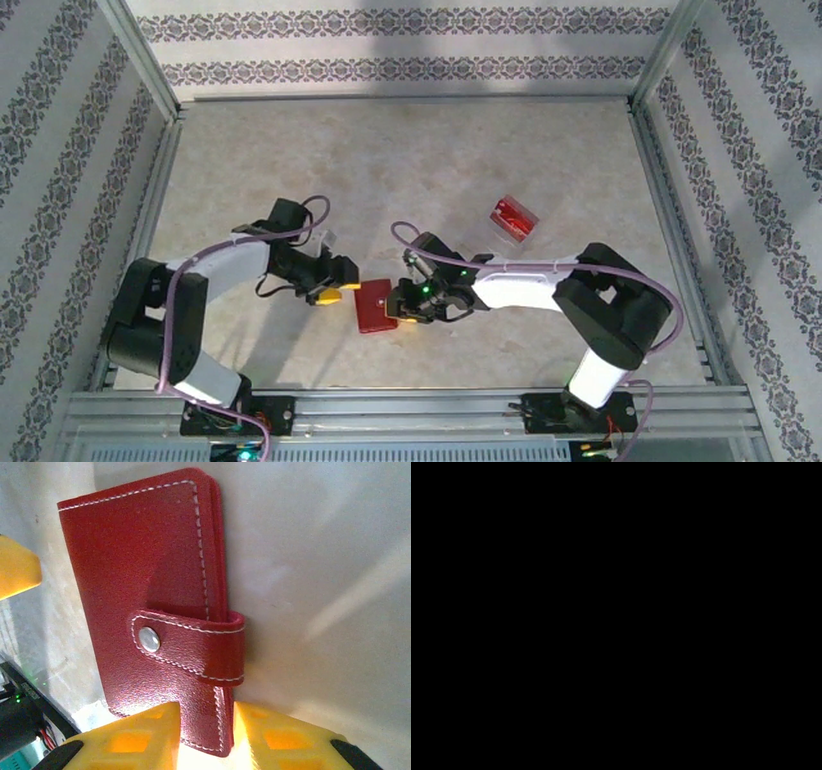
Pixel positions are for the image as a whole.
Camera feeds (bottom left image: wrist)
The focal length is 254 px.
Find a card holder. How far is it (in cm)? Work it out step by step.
Pixel: (148, 590)
Edges: (133, 482), (203, 751)
Size in the image = sqrt((203 - 133)^2 + (751 - 482)^2) = 278 px
Real size ≈ 10.5 cm
Depth = focal length * real size / size in the image = 254 * 10.5 / 278 = 9.6 cm
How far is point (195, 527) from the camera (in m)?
0.072
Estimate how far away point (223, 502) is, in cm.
7.4
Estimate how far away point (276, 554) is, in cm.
7.0
